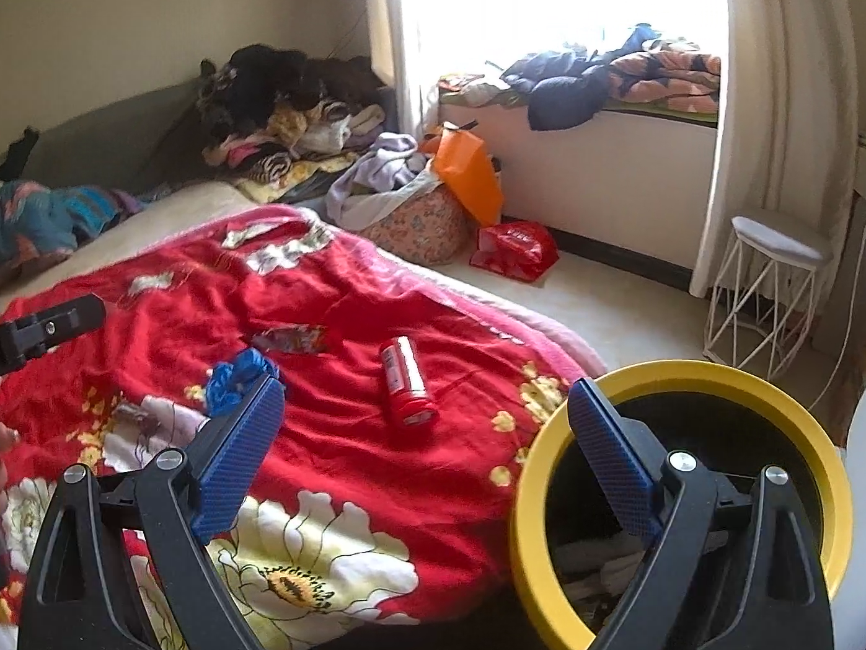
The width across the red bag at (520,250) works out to 1.2ft.
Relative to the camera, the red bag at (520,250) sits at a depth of 4.8ft.
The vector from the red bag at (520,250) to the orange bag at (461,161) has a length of 1.4ft.
